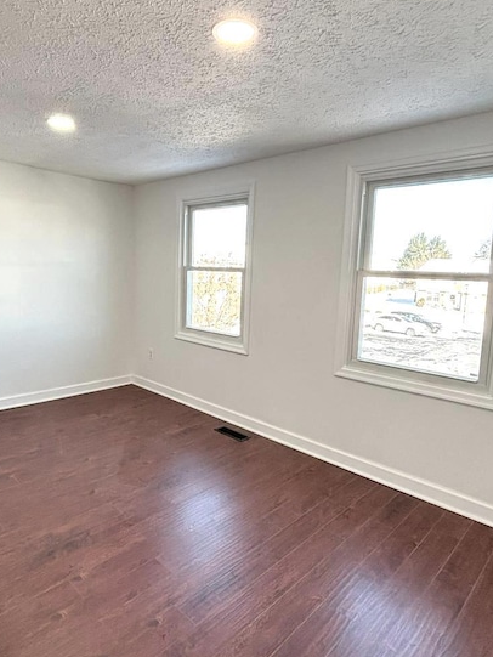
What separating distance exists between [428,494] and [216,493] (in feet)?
4.63

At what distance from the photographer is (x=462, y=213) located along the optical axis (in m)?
2.67

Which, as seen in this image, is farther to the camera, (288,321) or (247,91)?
(288,321)

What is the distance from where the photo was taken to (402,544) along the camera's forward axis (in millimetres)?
2379

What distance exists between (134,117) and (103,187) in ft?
7.32

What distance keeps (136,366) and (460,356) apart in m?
3.71

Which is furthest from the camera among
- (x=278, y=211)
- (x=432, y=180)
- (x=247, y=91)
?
(x=278, y=211)

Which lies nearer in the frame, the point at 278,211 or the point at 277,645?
the point at 277,645

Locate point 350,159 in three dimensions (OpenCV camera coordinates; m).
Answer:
(0.75, -1.26, 3.02)

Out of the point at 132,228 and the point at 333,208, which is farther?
the point at 132,228

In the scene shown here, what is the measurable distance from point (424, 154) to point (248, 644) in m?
2.86

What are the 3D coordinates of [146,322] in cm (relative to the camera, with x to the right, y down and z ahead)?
(-127, -9, 492)

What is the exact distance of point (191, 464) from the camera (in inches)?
122

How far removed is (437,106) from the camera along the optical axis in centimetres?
239

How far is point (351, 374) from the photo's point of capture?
3.14 meters

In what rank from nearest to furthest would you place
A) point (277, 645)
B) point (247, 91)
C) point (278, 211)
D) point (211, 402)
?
point (277, 645), point (247, 91), point (278, 211), point (211, 402)

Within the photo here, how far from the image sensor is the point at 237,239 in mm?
3940

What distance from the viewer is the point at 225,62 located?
6.12 feet

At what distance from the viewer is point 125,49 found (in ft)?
5.62

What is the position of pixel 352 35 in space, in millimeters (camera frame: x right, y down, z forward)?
(428, -1207, 1651)

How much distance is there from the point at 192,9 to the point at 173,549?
2.49m

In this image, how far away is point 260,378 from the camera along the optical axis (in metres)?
3.75

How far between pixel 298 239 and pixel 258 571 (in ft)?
7.81
